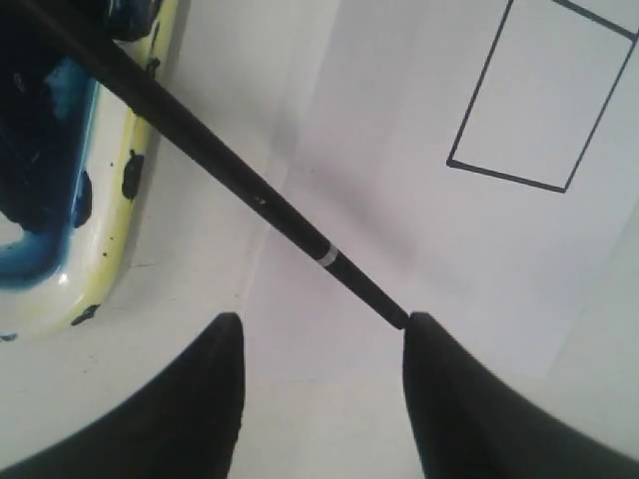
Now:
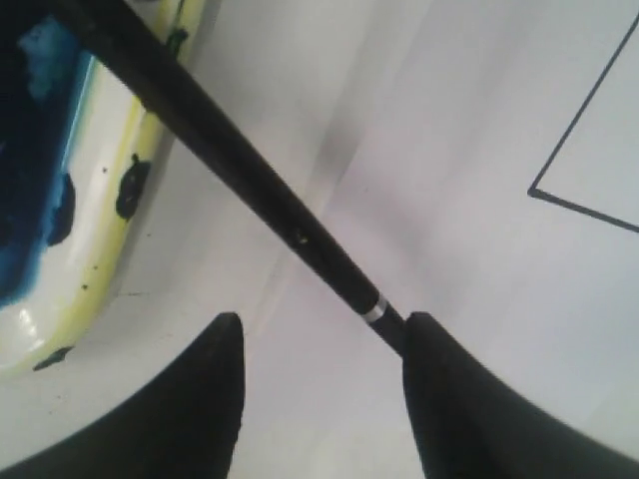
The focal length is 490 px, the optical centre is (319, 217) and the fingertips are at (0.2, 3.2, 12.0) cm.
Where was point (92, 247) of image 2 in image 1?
[107, 224]
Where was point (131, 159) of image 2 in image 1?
[129, 153]
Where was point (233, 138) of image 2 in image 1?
[204, 134]
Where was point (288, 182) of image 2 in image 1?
[248, 163]
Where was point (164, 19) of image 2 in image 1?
[142, 53]
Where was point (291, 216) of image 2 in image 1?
[252, 186]
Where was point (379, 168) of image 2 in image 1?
[321, 151]
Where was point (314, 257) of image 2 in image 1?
[272, 216]
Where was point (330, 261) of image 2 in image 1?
[285, 218]
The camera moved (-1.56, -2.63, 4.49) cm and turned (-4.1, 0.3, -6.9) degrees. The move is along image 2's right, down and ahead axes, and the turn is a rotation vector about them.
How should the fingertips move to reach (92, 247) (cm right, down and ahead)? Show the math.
Match in image 1: (107, 224)
Lens distortion: small
Corrected for the turn = (107, 224) rotated by (4.1, -0.3, 6.9) degrees = (106, 163)
Disparity in y = 163 − 247 = -84 px
Pixels from centre = 163 − 217 = -54 px
Depth = (focal length × move down − pixels from centre × move ahead) ÷ disparity = (490 × (-2.63) − (-54) × 4.49) ÷ (-84) = (-1288.7 − (-242.46)) ÷ (-84) = -1046.24 ÷ (-84) = 12.5 cm
Right of the camera = (x − centre x) × depth ÷ focal length = (92 − 319) × 12.5 ÷ 490 = -5.8 cm
Down from the camera = (y − centre y) × depth ÷ focal length = (247 − 217) × 12.5 ÷ 490 = 0.8 cm
Offset = (right, down, depth) − fingertips = (-5.8, 0.8, 12.5) − (0.2, 3.2, 12.0) = (-6.0, -2.4, 0.5) cm
Between the fingers? no
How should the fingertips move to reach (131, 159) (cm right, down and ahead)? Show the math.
Match in image 1: (129, 153)
Lens distortion: small
Corrected for the turn = (129, 153) rotated by (4.1, -0.3, 6.9) degrees = (135, 94)
Disparity in y = 94 − 159 = -65 px
Pixels from centre = 94 − 217 = -123 px
Depth = (focal length × move down − pixels from centre × move ahead) ÷ disparity = (490 × (-2.63) − (-123) × 4.49) ÷ (-65) = (-1288.7 − (-552.27)) ÷ (-65) = -736.43 ÷ (-65) = 11.3 cm
Right of the camera = (x − centre x) × depth ÷ focal length = (131 − 319) × 11.3 ÷ 490 = -4.3 cm
Down from the camera = (y − centre y) × depth ÷ focal length = (159 − 217) × 11.3 ÷ 490 = -1.3 cm
Offset = (right, down, depth) − fingertips = (-4.3, -1.3, 11.3) − (0.2, 3.2, 12.0) = (-4.5, -4.5, -0.7) cm
Between the fingers? no
